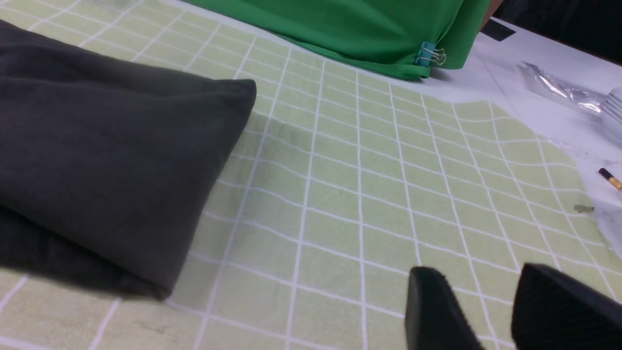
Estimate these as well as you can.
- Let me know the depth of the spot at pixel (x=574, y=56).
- about 41.6 inches
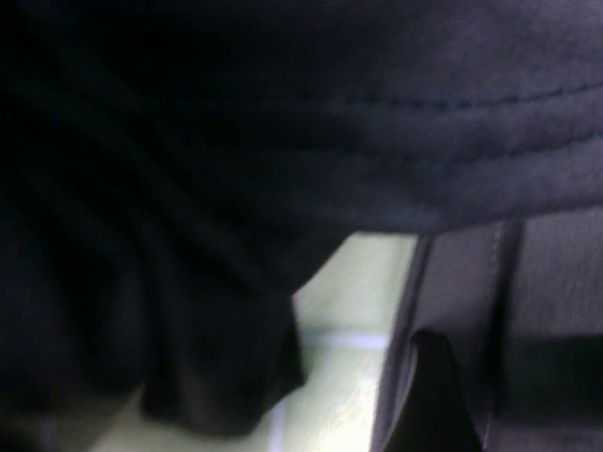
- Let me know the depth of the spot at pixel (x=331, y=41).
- about 3.7 inches
